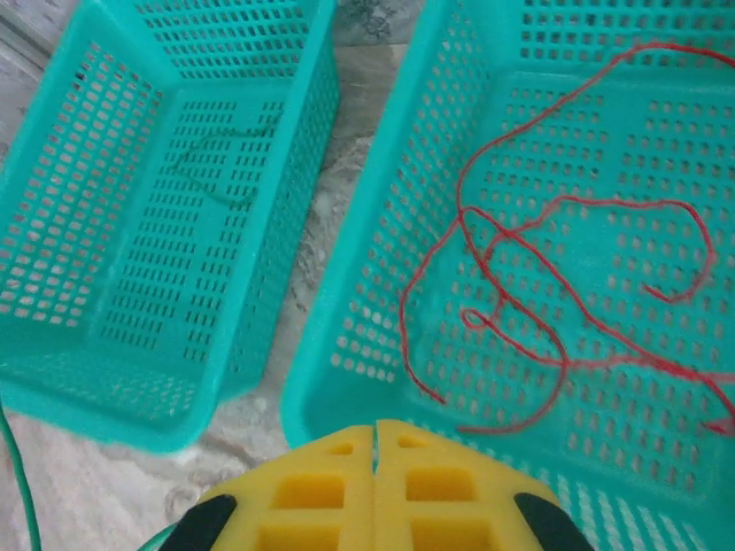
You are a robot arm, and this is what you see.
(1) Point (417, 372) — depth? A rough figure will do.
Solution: 32cm.
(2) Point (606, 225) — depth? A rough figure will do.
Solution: 31cm.
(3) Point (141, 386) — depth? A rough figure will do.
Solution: 33cm.
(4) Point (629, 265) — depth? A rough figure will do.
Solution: 30cm.
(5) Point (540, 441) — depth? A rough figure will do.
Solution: 28cm.
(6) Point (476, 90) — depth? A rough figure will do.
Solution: 33cm.
